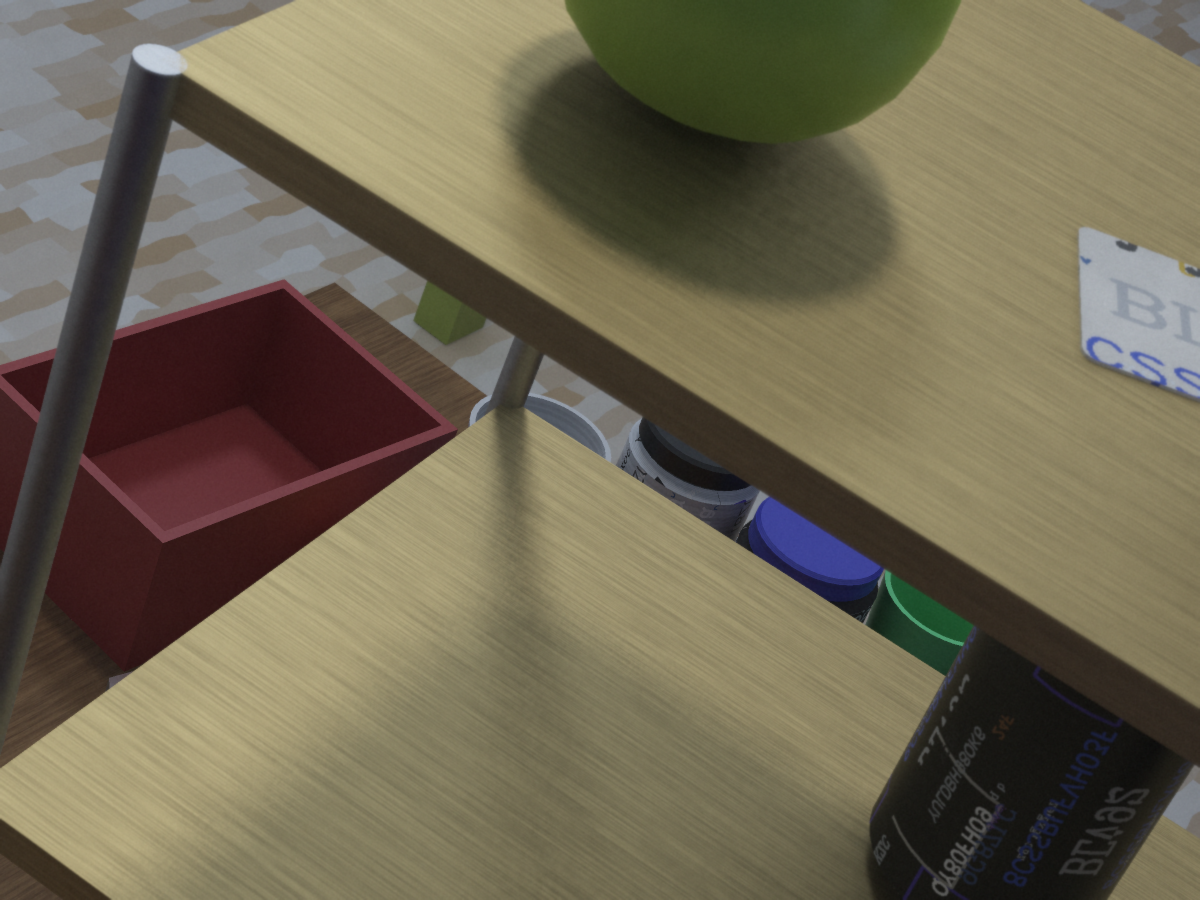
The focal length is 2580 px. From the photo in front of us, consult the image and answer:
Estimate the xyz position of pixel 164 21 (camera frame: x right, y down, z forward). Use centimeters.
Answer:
(-61.8, -60.9, 366.7)

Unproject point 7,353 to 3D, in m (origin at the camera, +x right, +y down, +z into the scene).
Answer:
(-0.679, -0.111, 2.960)

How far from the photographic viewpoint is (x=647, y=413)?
461 mm

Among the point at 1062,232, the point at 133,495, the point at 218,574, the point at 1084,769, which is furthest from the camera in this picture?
the point at 133,495

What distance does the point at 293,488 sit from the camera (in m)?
1.26

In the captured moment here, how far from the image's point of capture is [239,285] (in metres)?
3.22

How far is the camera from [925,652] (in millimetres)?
1298

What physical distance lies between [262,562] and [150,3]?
2.56 meters

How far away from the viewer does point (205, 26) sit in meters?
3.69

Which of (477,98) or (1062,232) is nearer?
(477,98)

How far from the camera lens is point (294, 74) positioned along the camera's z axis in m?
0.49

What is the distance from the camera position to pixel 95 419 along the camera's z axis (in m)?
1.33

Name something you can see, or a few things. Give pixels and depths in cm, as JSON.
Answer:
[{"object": "bin", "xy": [209, 449], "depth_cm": 138.9}]

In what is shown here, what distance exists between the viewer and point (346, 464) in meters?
1.28

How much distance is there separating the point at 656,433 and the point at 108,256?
809 mm

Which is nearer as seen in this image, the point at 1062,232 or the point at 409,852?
the point at 1062,232

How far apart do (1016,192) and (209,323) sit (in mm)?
851

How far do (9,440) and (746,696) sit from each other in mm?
629
